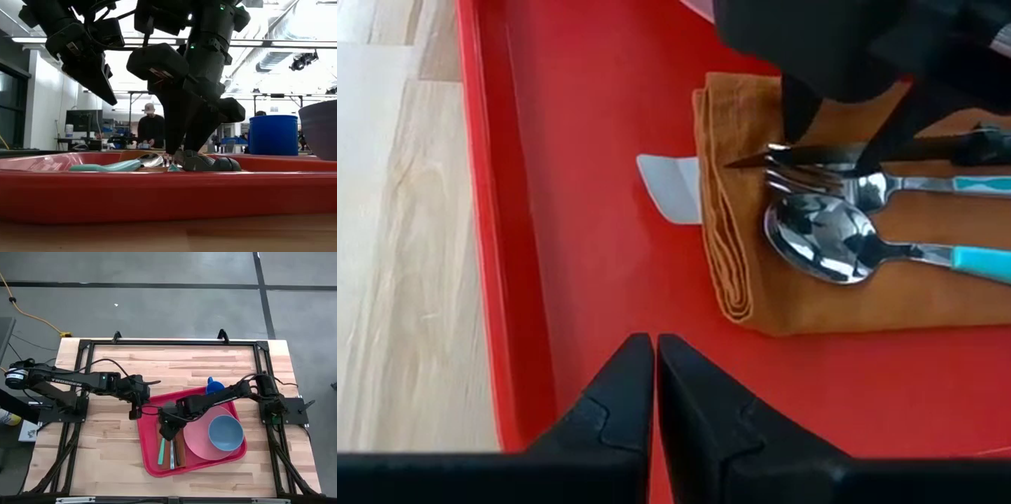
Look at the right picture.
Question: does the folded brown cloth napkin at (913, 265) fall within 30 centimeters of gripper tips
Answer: yes

